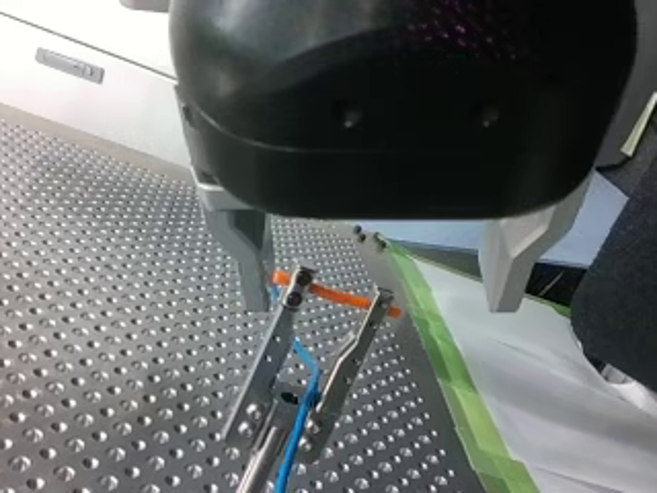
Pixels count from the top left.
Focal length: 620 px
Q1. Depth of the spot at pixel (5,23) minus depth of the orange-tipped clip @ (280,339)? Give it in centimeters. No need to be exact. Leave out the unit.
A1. 89

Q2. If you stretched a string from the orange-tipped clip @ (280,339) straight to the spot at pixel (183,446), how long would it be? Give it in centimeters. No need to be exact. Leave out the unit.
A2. 19

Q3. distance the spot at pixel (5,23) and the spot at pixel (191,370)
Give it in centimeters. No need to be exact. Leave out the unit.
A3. 92

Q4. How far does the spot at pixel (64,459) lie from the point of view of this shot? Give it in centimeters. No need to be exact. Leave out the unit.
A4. 30

